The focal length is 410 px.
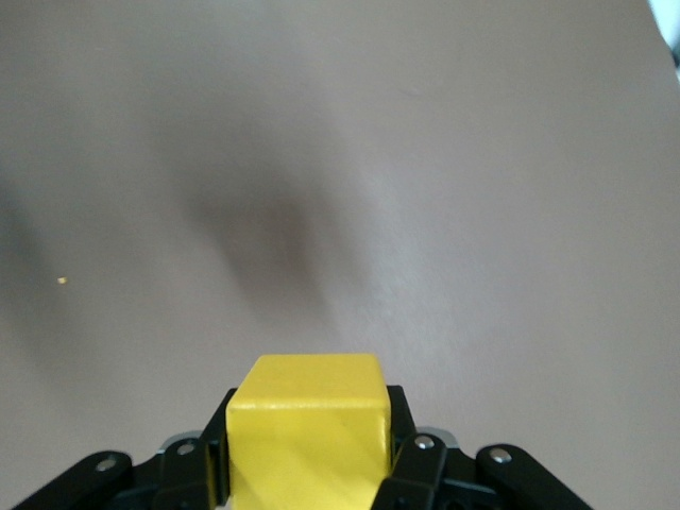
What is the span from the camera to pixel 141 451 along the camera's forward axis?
0.313m

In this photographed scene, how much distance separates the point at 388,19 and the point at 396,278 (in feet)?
0.603

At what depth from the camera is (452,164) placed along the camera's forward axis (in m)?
0.296

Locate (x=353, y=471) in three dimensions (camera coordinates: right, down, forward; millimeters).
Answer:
(3, 66, 127)

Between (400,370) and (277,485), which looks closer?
(277,485)

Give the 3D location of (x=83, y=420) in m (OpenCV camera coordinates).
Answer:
(-0.197, 0.125, 0.310)

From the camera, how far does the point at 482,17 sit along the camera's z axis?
287 mm

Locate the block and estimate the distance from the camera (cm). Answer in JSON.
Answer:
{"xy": [309, 426], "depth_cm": 12.7}

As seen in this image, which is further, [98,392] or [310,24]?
[98,392]

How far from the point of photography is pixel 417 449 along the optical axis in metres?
0.111

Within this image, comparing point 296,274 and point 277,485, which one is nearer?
point 277,485

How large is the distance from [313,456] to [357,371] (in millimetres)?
36

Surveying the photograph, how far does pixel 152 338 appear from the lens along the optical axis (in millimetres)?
305

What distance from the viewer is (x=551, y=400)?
314 mm

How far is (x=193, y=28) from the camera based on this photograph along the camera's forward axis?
0.285 m

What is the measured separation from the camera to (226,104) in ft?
0.953

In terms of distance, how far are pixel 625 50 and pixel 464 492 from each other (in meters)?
0.327
